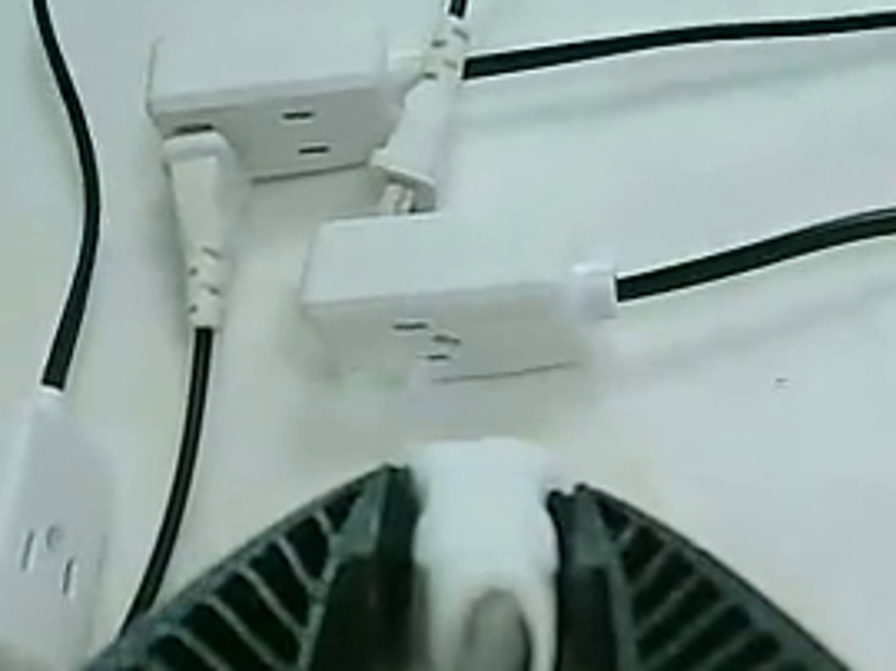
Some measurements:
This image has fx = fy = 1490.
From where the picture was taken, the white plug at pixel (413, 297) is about 26 cm away.
